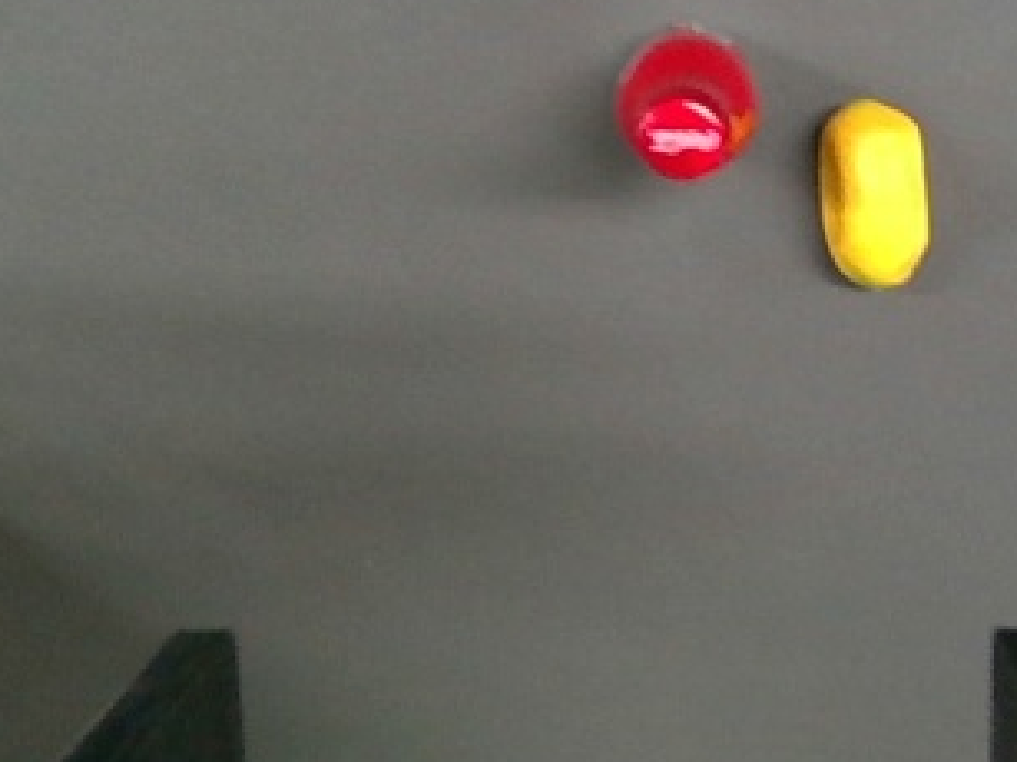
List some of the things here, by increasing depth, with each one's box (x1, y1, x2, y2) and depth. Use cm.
- red plastic cup: [616, 27, 759, 182]; 39.3 cm
- yellow toy lemon: [818, 99, 931, 288]; 53.4 cm

